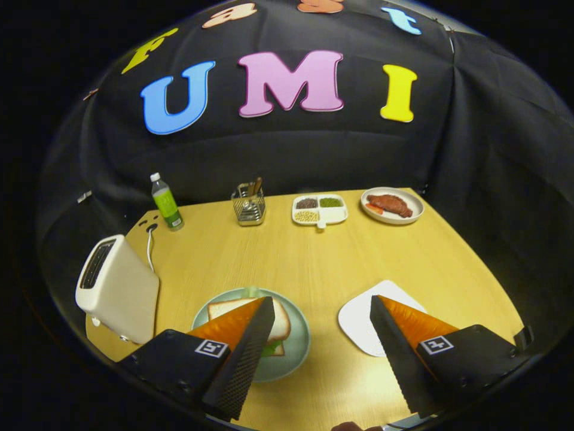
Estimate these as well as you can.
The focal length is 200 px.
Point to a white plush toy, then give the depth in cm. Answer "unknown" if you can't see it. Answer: unknown
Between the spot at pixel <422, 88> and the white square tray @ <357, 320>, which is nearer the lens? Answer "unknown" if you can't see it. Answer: The white square tray @ <357, 320>
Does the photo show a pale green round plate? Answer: Yes
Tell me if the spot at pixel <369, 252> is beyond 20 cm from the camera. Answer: Yes
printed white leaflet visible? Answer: No
